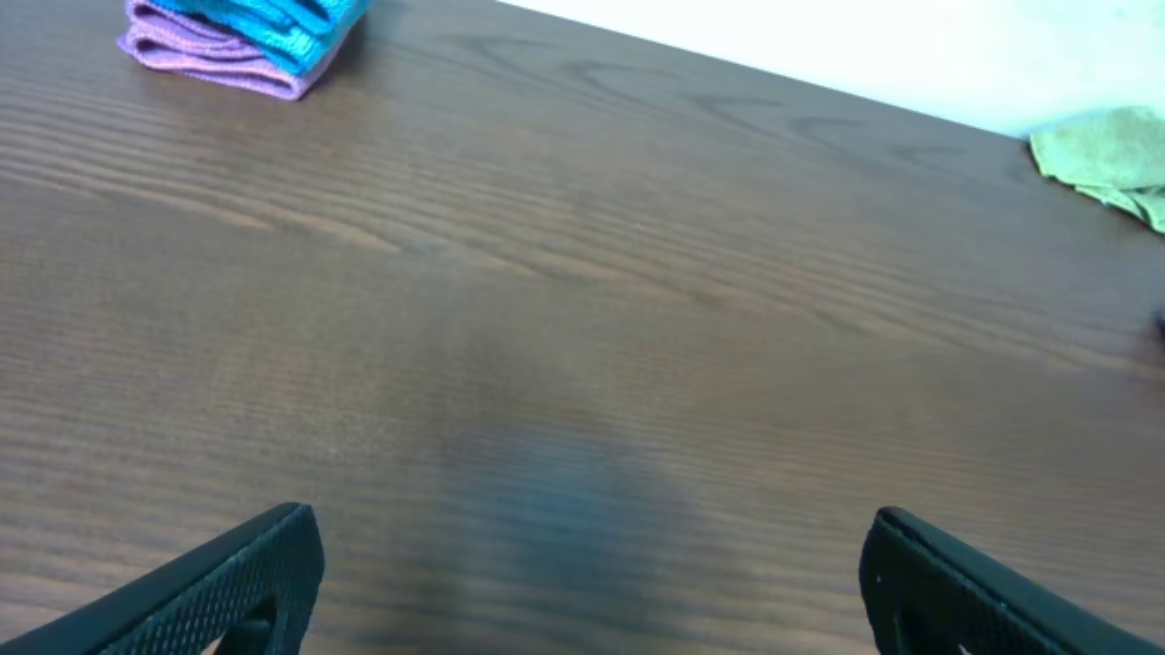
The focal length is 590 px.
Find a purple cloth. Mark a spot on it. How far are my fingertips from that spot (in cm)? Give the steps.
Where the fingertips would meet: at (581, 537), depth ≈ 9.5 cm
Purple cloth: at (172, 42), depth ≈ 34.0 cm
Forward = object depth − fingertip depth = 34.0 − 9.5 = 24.5 cm
Right of the fingertips ≈ -24.1 cm
Down from the fingertips ≈ -20.0 cm
Total distance = √(forward² + right² + down²) = √(24.5² + (-24.1)² + (-20.0)²) = 39.8 cm
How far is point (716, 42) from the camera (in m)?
0.584
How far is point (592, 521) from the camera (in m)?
0.233
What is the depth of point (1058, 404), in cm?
35.6
